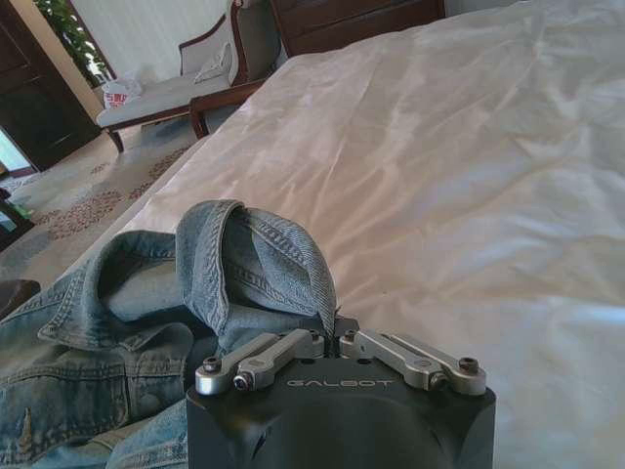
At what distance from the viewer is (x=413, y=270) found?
45.6cm

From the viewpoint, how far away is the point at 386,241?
50.7 centimetres

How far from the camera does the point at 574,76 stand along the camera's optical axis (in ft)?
2.248

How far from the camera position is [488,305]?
38.5 centimetres

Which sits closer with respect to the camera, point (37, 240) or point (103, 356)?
point (103, 356)

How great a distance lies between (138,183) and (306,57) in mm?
1940

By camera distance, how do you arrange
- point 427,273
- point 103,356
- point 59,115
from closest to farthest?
point 103,356
point 427,273
point 59,115

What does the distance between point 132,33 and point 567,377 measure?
14.199ft

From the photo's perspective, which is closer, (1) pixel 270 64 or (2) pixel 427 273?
(2) pixel 427 273

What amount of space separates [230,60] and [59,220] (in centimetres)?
176.0

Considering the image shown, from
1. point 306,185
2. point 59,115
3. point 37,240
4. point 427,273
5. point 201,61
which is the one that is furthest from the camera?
point 59,115

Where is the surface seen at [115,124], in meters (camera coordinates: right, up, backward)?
(-1.748, 1.020, -3.461)

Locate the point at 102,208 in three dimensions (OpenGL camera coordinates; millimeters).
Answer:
(-1465, 198, -2709)

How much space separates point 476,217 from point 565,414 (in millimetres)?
254

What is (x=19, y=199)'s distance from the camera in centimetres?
356.3

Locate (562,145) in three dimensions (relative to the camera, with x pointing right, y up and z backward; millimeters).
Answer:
(361, 129, -535)

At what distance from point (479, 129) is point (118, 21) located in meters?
4.051

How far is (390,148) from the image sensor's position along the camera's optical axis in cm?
67.1

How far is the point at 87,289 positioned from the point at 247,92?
139.6cm

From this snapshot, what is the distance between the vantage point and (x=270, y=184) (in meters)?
0.716

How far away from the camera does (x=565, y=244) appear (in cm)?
41.4

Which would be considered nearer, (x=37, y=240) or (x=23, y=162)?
(x=37, y=240)

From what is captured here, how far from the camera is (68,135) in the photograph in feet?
14.088
